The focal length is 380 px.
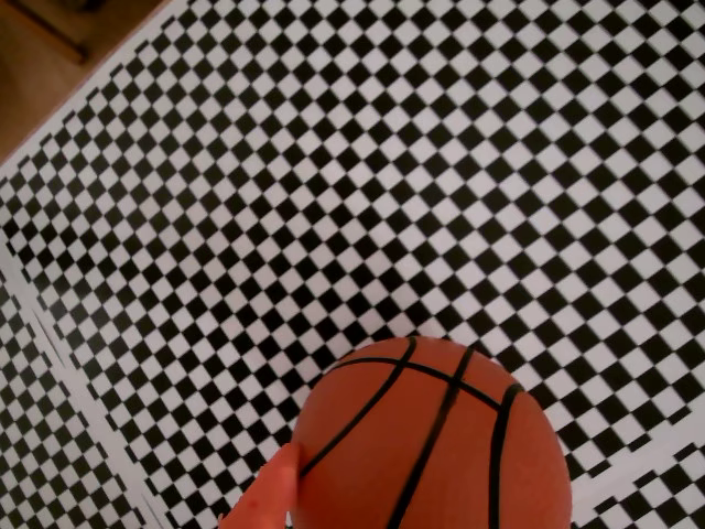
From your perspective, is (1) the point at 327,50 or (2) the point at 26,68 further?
(2) the point at 26,68

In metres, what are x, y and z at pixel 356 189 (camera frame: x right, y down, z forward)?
(0.002, -0.031, 0.144)

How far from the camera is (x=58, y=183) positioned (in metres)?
0.162

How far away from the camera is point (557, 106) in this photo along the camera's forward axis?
0.134m

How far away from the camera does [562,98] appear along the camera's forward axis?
134 millimetres

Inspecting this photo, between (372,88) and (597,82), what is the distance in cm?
7.8

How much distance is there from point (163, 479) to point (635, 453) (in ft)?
0.596

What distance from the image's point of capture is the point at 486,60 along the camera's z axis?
0.448 feet

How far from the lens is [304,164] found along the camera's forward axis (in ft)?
0.482

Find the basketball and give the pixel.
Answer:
(432, 442)

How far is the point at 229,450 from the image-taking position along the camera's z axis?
0.154 meters

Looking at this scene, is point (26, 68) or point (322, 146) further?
point (26, 68)

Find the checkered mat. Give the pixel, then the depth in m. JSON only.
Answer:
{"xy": [332, 166], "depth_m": 0.145}

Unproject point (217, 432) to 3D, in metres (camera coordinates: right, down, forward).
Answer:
(-0.054, 0.066, 0.155)

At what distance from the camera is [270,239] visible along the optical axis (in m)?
0.149

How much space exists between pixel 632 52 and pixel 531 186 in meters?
0.057

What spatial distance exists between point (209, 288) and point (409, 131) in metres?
0.098

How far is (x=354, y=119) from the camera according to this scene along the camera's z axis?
0.144m

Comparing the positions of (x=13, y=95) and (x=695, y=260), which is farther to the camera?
(x=13, y=95)
